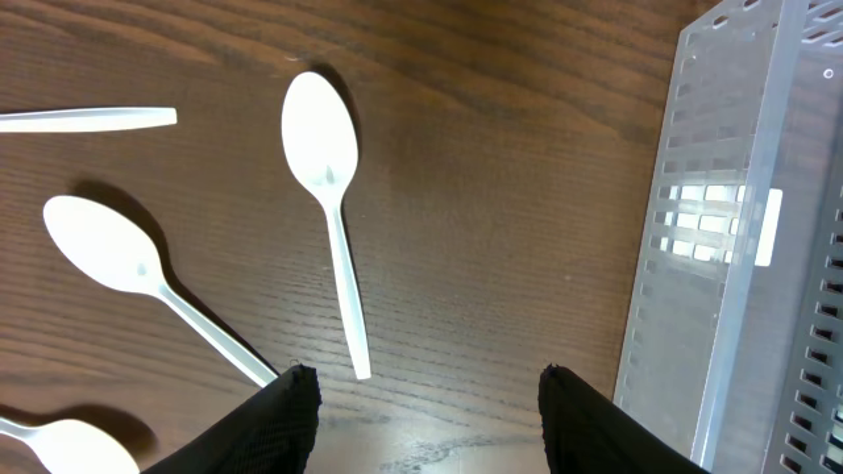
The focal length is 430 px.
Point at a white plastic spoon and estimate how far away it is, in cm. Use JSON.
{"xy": [323, 138], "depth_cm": 22.4}
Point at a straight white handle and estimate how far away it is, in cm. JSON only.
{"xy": [91, 119], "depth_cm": 22.2}
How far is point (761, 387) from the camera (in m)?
0.261
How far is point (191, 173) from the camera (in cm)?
22.9
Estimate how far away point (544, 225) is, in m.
0.243
